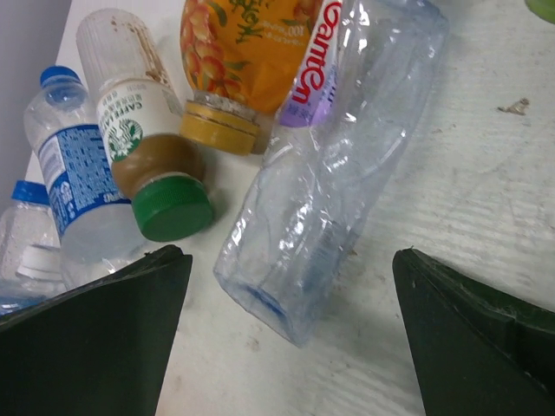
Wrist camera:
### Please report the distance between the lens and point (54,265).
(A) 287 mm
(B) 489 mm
(A)

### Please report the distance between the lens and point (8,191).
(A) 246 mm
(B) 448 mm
(B)

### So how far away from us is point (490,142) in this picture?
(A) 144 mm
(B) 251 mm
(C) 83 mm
(A)

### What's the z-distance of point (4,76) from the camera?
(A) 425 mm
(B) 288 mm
(A)

